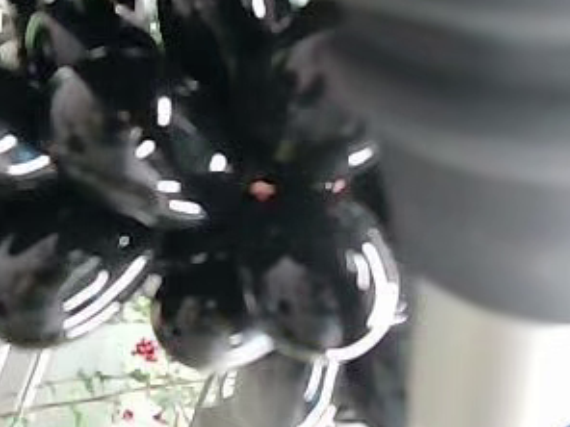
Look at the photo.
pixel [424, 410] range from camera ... 0.112 meters
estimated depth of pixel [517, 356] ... 0.093 meters
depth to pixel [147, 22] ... 0.142 meters
